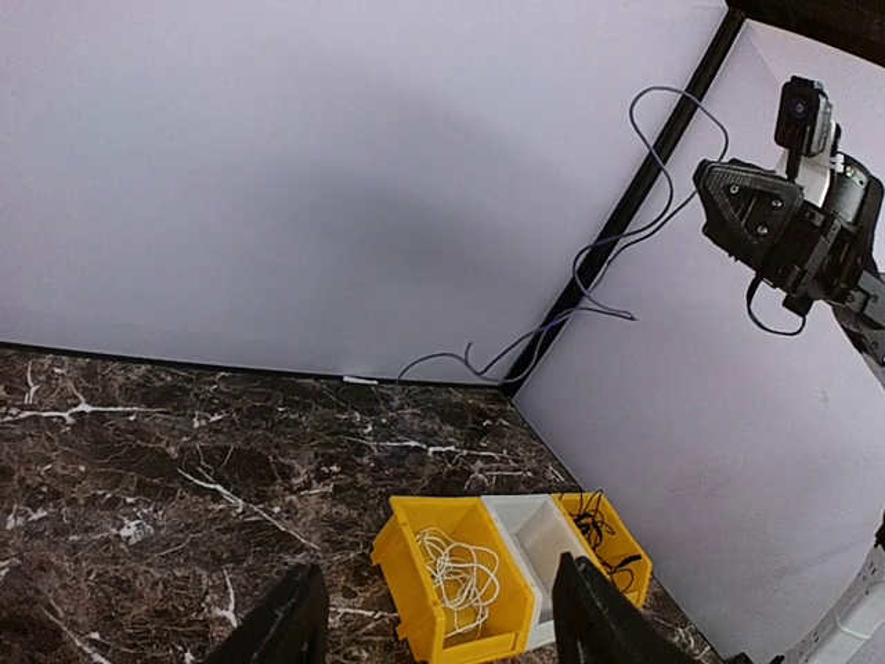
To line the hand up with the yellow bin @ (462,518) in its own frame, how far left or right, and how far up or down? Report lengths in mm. right: 31, then down: 310
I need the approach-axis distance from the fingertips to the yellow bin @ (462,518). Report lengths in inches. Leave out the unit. 12.6
